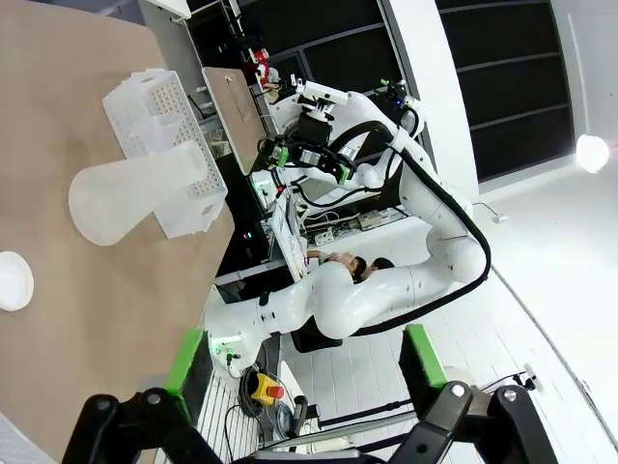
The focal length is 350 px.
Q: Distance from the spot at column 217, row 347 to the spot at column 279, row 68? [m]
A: 4.024m
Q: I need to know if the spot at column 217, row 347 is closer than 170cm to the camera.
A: yes
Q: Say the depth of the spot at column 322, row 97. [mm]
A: 584mm
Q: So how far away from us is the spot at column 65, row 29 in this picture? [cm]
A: 37.8cm
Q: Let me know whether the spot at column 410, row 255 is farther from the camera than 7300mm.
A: no
